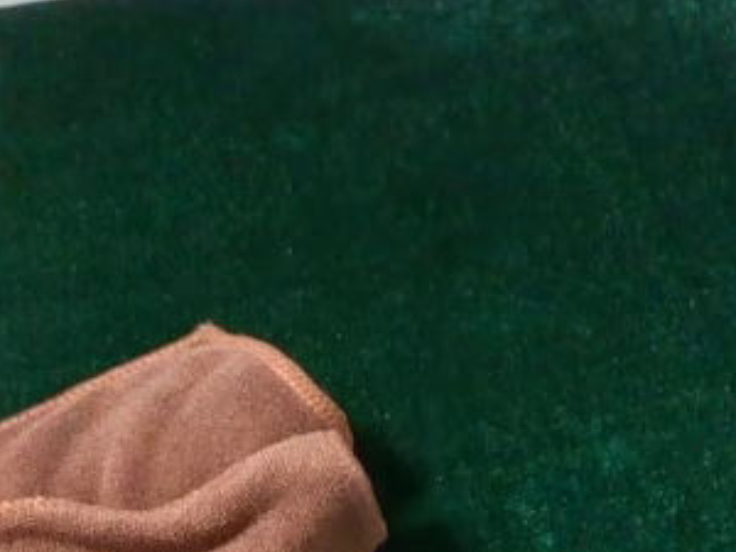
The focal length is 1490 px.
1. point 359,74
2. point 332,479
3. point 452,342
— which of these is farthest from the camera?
point 359,74

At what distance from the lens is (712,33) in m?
0.624

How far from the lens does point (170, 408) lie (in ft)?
1.468

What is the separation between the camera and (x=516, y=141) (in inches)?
23.02

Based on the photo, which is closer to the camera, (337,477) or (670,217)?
(337,477)

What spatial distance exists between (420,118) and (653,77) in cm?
9.7

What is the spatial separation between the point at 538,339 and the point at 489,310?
0.022 m

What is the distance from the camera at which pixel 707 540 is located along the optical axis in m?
0.445

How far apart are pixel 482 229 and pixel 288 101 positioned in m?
0.109

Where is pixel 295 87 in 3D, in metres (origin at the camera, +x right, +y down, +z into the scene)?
(-0.029, -0.076, 0.617)

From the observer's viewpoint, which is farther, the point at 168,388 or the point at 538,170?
the point at 538,170

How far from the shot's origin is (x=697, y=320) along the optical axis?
0.511 metres

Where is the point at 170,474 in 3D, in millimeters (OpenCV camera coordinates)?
(-57, 58, 435)

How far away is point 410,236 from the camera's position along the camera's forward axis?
1.808 feet

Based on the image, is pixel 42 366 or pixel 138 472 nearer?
pixel 138 472

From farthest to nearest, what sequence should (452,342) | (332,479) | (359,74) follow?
1. (359,74)
2. (452,342)
3. (332,479)

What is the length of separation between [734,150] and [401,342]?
0.520 ft

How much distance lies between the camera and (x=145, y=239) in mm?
561

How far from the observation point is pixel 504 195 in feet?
1.849

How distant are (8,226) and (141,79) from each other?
3.69 inches

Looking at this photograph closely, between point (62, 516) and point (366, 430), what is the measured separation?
0.360ft

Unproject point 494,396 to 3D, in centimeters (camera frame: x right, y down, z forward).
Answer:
(4.2, 4.0, 49.3)

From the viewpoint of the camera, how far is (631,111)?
59.3cm
